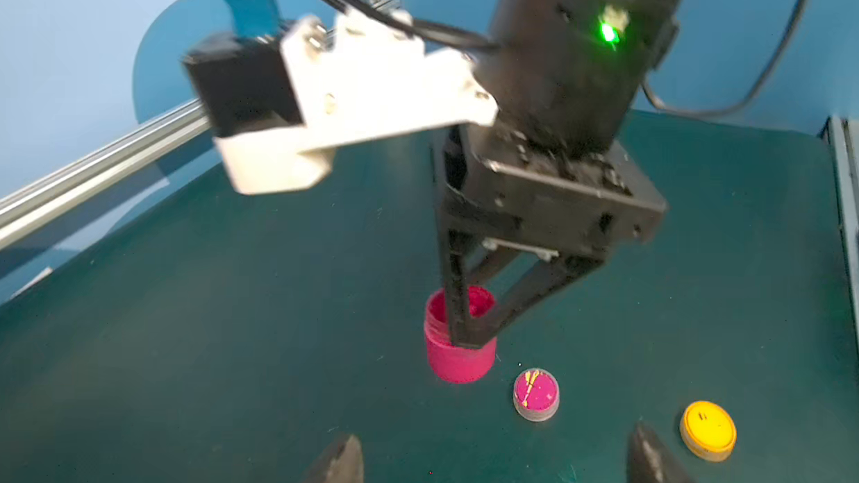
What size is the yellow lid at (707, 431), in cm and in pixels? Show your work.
True size ≈ 3.3 cm
Edge pixels: (696, 454), (720, 407)
Size in pixels = sqrt((720 - 696)^2 + (454 - 407)^2) = 53 px
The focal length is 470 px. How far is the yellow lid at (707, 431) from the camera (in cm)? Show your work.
Depth = focal length * true size / size in pixels = 470 * 3.3 / 53 = 29.3 cm
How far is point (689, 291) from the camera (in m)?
0.406
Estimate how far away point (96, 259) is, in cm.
46.3
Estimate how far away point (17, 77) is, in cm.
43.2
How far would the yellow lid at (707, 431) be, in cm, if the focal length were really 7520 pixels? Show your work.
Depth = focal length * true size / size in pixels = 7520 * 3.3 / 53 = 468.2 cm
